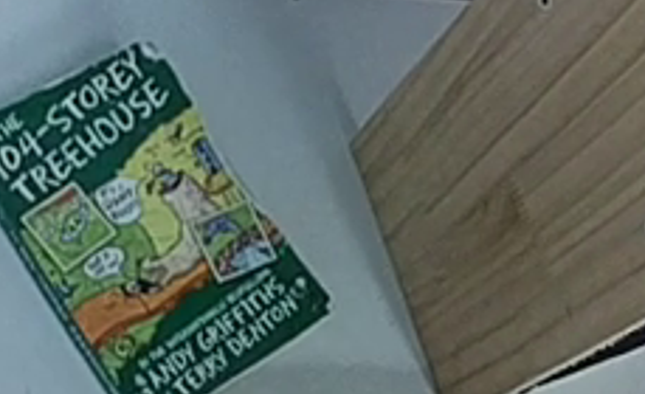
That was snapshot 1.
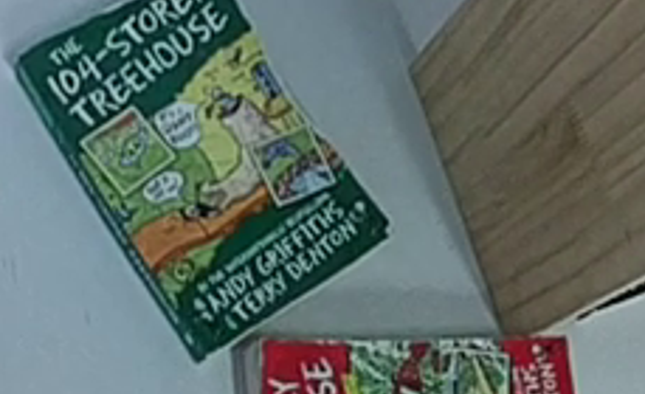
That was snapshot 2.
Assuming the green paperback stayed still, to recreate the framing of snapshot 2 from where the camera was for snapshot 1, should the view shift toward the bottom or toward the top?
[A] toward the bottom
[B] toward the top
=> [A] toward the bottom
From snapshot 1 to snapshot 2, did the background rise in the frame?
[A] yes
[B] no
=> [A] yes
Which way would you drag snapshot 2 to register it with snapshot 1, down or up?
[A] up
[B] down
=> [B] down
